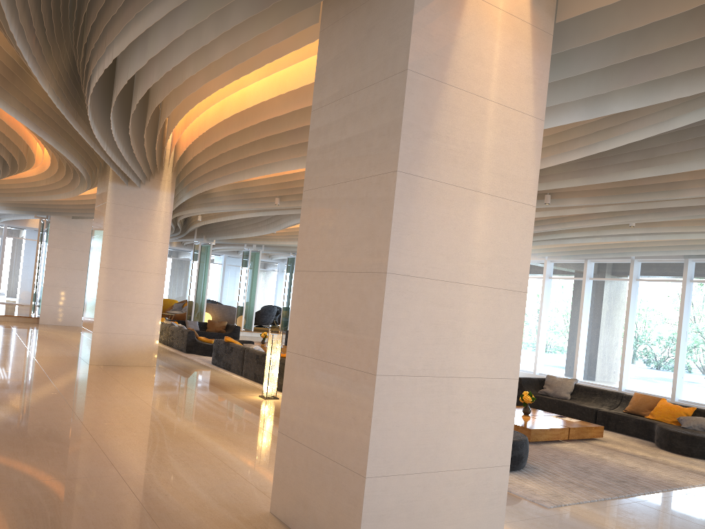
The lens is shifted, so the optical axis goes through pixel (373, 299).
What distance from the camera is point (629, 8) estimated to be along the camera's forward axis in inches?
167

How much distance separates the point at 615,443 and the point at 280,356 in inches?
209

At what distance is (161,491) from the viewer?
4.94 metres

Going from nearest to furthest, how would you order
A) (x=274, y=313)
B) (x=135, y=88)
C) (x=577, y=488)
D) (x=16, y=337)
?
(x=577, y=488) < (x=135, y=88) < (x=16, y=337) < (x=274, y=313)

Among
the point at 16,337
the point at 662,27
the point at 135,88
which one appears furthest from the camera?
the point at 16,337

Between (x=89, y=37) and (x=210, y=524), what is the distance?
4.60 meters

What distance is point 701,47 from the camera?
14.2ft

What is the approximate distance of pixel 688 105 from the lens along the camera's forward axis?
5.21 metres

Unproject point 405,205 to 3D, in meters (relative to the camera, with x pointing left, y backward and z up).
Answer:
(-0.19, -3.76, 0.58)

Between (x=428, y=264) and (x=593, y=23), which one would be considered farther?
(x=593, y=23)

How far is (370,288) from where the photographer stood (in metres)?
3.85

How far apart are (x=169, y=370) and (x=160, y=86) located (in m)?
6.46

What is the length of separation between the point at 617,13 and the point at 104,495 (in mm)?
5205

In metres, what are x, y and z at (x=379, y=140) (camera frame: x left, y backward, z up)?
(-0.04, -3.91, 1.02)

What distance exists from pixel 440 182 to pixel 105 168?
1018 cm

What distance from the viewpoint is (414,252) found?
12.5 ft

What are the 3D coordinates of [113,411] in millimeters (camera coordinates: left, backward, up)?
(3307, -7753, -1419)

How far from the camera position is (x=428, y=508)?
13.1 feet

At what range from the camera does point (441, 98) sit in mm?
3884

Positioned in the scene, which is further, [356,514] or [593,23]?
[593,23]

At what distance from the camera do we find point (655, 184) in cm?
819

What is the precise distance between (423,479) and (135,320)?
31.5 ft

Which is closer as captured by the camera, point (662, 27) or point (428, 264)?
point (428, 264)
